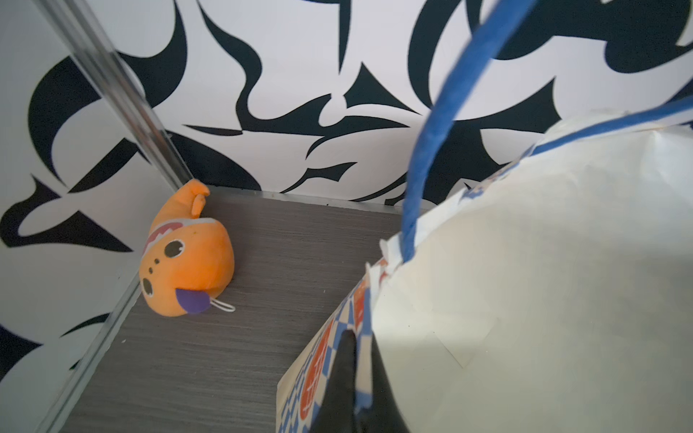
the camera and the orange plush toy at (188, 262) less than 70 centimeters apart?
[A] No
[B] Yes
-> [B] Yes
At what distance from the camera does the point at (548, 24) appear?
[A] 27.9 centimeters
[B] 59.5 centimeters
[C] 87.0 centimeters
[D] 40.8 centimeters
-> [A] 27.9 centimeters
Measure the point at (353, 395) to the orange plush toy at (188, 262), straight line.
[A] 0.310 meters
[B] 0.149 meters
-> [A] 0.310 meters
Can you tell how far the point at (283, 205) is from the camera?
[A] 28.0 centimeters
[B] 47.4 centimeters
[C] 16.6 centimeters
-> [B] 47.4 centimeters
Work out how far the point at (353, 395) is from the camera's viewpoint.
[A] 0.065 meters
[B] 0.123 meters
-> [A] 0.065 meters
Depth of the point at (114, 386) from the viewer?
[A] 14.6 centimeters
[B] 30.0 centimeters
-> [B] 30.0 centimeters
